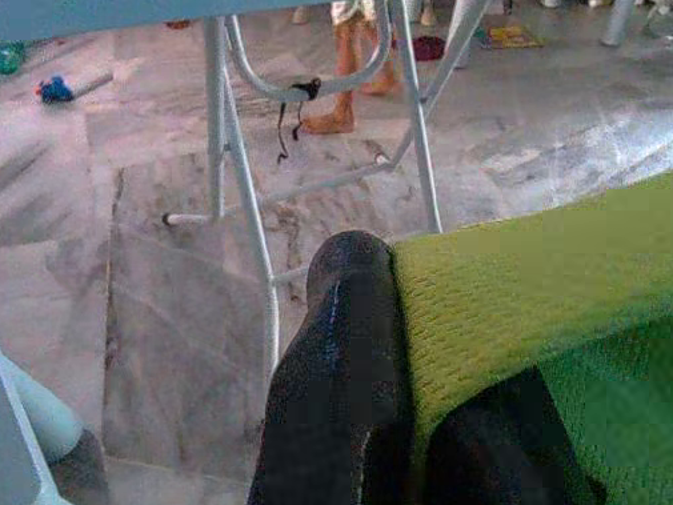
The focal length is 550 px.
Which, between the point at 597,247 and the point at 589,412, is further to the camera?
the point at 589,412

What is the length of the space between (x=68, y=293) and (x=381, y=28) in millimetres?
765

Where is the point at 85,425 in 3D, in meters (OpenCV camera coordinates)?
(-0.396, 0.274, 0.877)

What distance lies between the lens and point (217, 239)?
1.17 m

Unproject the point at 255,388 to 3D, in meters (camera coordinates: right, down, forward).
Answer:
(-0.135, 0.227, 0.918)

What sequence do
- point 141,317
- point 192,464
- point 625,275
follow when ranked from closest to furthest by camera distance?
point 625,275 → point 192,464 → point 141,317

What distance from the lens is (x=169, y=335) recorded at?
3.255 ft

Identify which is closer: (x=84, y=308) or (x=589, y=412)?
(x=589, y=412)

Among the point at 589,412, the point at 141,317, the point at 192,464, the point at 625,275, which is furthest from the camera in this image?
the point at 141,317

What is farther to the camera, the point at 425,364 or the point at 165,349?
the point at 165,349

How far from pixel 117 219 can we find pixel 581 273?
126.1 centimetres

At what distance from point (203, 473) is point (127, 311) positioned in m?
0.36

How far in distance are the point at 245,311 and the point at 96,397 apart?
0.28m

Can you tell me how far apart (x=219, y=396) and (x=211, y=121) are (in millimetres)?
448

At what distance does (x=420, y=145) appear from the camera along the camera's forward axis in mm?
930

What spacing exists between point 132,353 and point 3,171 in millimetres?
702

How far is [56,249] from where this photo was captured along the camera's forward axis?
3.761 ft

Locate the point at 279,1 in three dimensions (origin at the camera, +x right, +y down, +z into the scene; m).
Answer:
(-0.034, -0.151, 0.319)

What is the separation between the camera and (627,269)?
0.06 meters

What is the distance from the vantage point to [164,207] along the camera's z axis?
1.24 metres

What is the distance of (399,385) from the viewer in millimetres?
59

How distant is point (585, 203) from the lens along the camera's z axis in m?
0.08

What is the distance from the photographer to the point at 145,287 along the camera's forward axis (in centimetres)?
107.0
